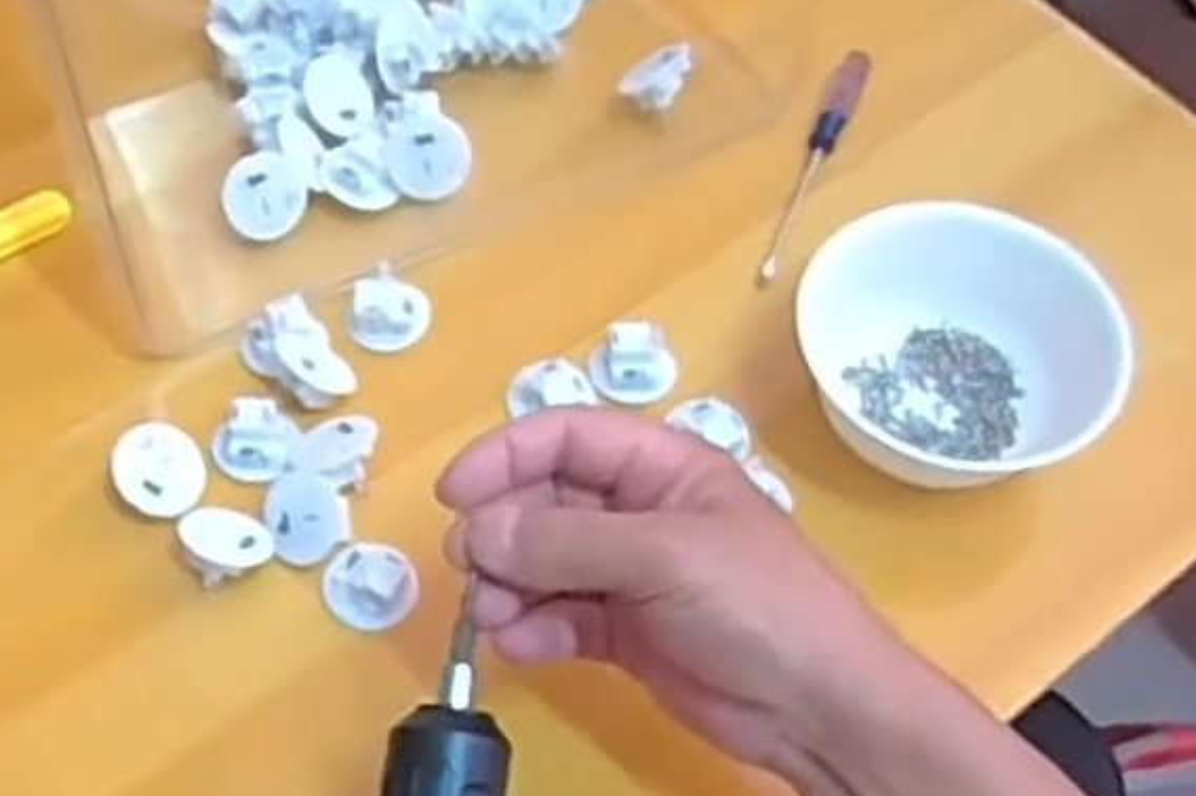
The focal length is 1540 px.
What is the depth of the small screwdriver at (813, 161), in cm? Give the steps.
Opposite edges: (859, 51), (766, 285)
True span across the line of sight ~ 10.4 cm
Span in pixels = sqrt((859 - 766)**2 + (285 - 51)**2) = 252 px
Distance from the camera = focal length * true span / span in pixels = 1540 * 10.4 / 252 = 63.6 cm
